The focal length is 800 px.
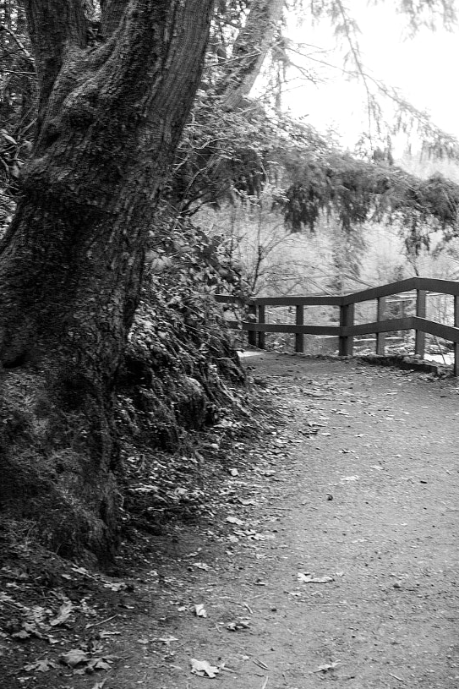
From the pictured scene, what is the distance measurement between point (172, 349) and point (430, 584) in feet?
12.5

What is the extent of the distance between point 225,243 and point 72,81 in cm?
721

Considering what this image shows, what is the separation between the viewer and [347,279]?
922 inches

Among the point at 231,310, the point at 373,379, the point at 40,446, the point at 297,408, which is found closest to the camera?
the point at 40,446

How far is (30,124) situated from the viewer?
7721 millimetres

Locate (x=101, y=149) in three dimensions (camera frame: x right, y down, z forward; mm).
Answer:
(-774, -1188, 4878)

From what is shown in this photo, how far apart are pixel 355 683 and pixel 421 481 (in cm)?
335

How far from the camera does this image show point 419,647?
4.20m

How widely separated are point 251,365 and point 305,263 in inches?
397

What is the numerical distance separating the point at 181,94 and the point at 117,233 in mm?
975

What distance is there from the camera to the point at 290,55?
11.9m

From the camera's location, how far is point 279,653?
423cm

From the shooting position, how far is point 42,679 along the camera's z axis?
11.9ft

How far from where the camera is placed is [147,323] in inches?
304

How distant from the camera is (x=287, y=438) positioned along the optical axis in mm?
8672

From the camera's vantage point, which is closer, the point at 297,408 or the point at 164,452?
the point at 164,452

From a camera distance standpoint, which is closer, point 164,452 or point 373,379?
point 164,452

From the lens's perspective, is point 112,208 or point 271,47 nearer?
point 112,208

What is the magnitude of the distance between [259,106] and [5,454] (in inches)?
302

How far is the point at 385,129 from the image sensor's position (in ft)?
42.7

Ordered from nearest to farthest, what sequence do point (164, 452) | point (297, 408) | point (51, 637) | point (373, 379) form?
point (51, 637), point (164, 452), point (297, 408), point (373, 379)

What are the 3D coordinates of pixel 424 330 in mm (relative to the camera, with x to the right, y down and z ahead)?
(2895, -214, 11785)

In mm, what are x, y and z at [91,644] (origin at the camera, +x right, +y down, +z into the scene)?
(-679, 1484, 4002)
